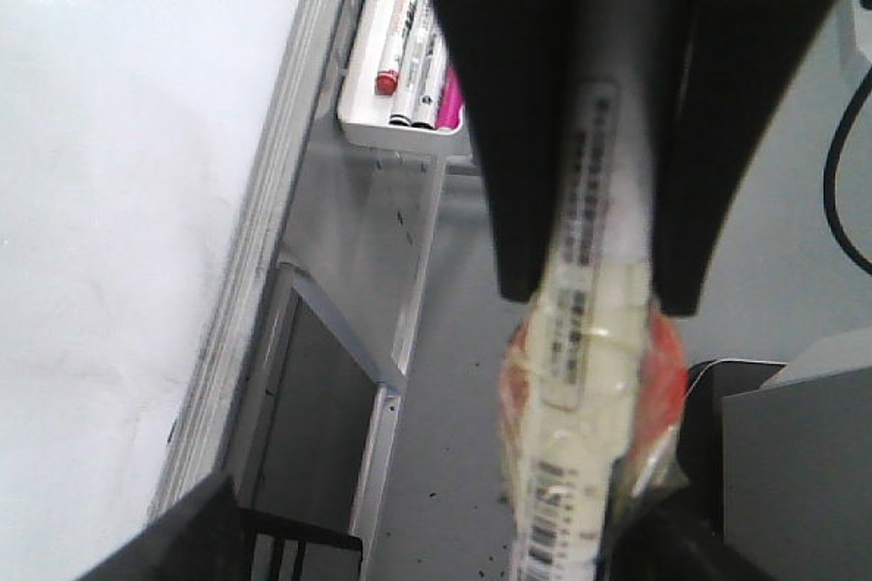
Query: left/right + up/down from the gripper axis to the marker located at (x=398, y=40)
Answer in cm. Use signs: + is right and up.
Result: [-1.6, 7.9]
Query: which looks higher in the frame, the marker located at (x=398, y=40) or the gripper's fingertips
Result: the marker located at (x=398, y=40)
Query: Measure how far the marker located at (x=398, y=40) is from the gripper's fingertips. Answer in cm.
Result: 44.9
